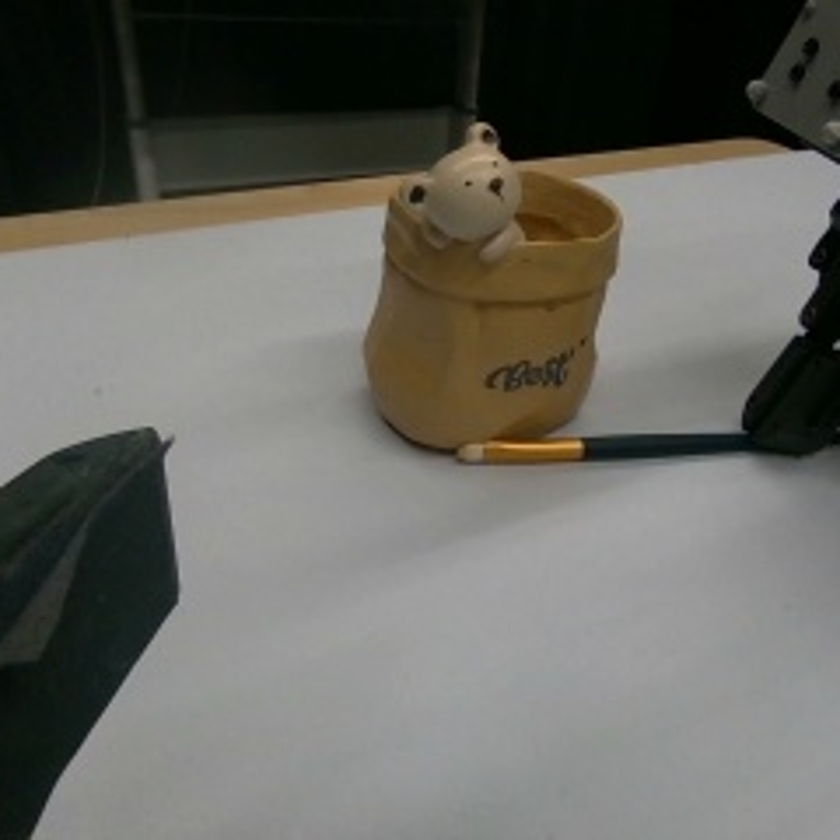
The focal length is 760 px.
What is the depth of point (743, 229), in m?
0.47
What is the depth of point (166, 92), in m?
1.53
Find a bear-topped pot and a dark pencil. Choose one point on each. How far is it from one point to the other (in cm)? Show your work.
Bear-topped pot: pixel (495, 323), depth ≈ 23.5 cm
Dark pencil: pixel (652, 449), depth ≈ 27.2 cm
Difference across the image ≈ 7.0 cm
Depth difference = 27.2 - 23.5 = 3.7 cm
Straight-line distance = sqrt(difference across the image^2 + depth difference^2) = sqrt(7.0^2 + 3.7^2) = 7.9 cm
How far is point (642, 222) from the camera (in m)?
0.46
